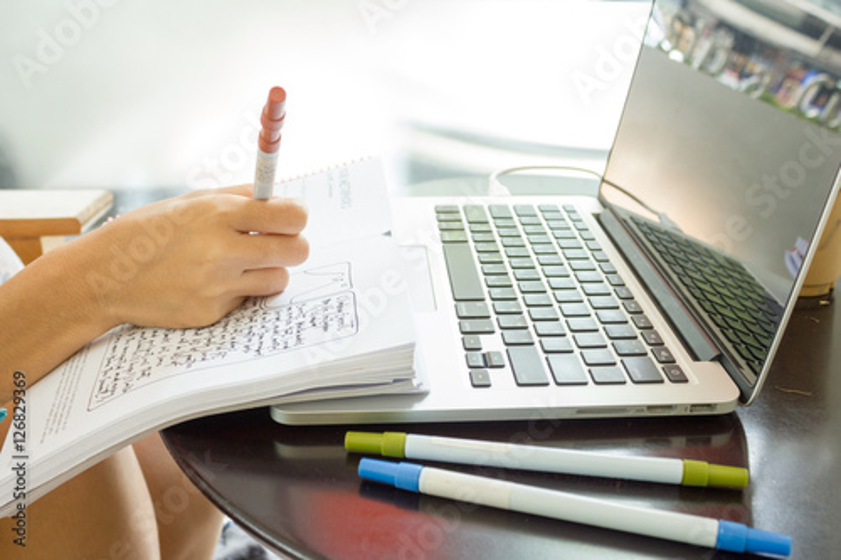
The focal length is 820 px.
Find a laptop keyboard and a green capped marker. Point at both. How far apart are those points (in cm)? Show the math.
Laptop keyboard: at (544, 300), depth ~ 46.7 cm
Green capped marker: at (547, 459), depth ~ 35.7 cm
Difference across the image ~ 6.8 cm
Depth difference = 46.7 - 35.7 = 11.0 cm
Straight-line distance = sqrt(difference across the image**2 + depth difference**2) = sqrt(6.8**2 + 11.0**2) = 12.9 cm
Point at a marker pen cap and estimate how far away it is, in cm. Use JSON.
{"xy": [751, 540], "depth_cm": 32.8}
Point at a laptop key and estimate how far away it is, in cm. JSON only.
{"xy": [463, 273], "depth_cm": 49.4}
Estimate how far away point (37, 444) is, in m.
0.36
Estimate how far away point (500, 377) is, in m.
0.40
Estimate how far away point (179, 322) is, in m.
0.41
